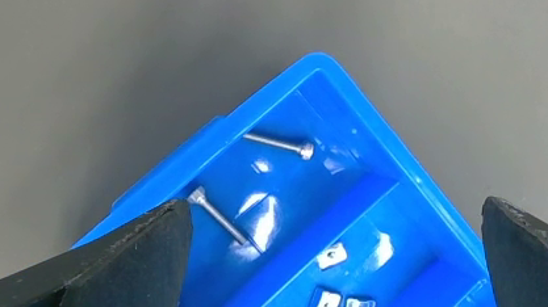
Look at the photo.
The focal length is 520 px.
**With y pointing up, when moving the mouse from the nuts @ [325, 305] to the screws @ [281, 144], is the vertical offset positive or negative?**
Positive

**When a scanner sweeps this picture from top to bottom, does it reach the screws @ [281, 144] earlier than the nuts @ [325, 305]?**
Yes

